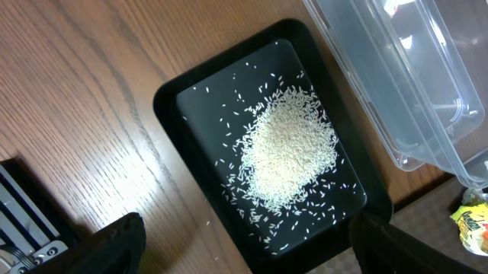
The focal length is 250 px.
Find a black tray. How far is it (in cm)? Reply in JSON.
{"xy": [280, 50], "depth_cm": 30.0}
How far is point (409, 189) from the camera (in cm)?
34.0
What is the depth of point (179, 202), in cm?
31.3
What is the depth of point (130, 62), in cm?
28.8
